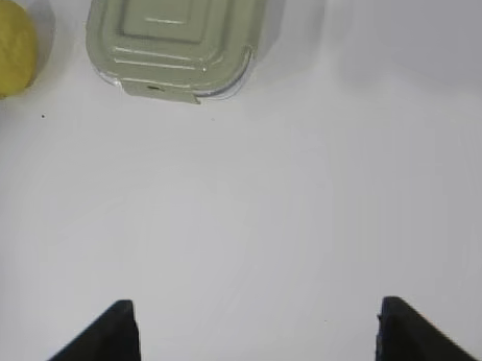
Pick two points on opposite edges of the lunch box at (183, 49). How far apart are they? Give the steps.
Physical size ≈ 10.2 cm
Edge pixels: (87, 49), (258, 49)
Apparent size = 258 - 87 = 171 px
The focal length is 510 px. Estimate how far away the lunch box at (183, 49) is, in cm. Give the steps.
Distance = focal length * physical size / apparent size = 510 * 10.2 / 171 = 30.4 cm
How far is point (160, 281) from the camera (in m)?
0.344
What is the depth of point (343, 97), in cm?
33.5
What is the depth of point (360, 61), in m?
0.335
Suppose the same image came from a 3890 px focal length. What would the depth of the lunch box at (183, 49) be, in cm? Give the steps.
Distance = focal length * physical size / apparent size = 3890 * 10.2 / 171 = 232.0 cm
